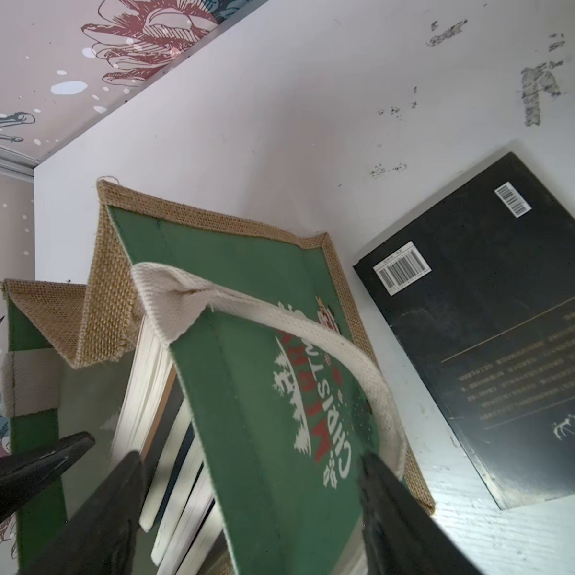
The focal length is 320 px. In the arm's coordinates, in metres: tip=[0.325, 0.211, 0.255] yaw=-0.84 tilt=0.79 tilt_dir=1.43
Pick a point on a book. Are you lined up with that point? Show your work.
Book: at (571, 386)
Spot straight below the gripper: (396, 370)
Error right in the image: about 0.115 m
Error up in the image: about 0.001 m
Image right, in the arm's axes = (cos(yaw), sin(yaw)) = (cos(-0.84), sin(-0.84)) = (0.667, -0.745)
Image up, in the arm's axes = (-sin(yaw), cos(yaw)) = (0.745, 0.667)
Move = error right * image right + error up * image up = 0.115 * (0.667, -0.745) + 0.001 * (0.745, 0.667) = (0.077, -0.085) m
Goal = tip + move = (0.325, 0.211) + (0.077, -0.085) = (0.402, 0.126) m
Length of the move = sqrt(0.077^2 + (-0.085)^2) = 0.115 m
Lined up (within 0.02 m)? 0.115 >= 0.02, so no
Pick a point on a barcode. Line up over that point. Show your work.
Barcode: at (507, 192)
Spot straight below the gripper: (396, 370)
Error right in the image: about 0.088 m
Error up in the image: about 0.134 m
Image right, in the arm's axes = (cos(yaw), sin(yaw)) = (cos(-0.84), sin(-0.84)) = (0.667, -0.745)
Image up, in the arm's axes = (-sin(yaw), cos(yaw)) = (0.745, 0.667)
Move = error right * image right + error up * image up = 0.088 * (0.667, -0.745) + 0.134 * (0.745, 0.667) = (0.159, 0.024) m
Goal = tip + move = (0.325, 0.211) + (0.159, 0.024) = (0.484, 0.235) m
Length of the move = sqrt(0.159^2 + 0.024^2) = 0.161 m
Lined up before the move (within 0.02 m)? 0.161 >= 0.02, so no
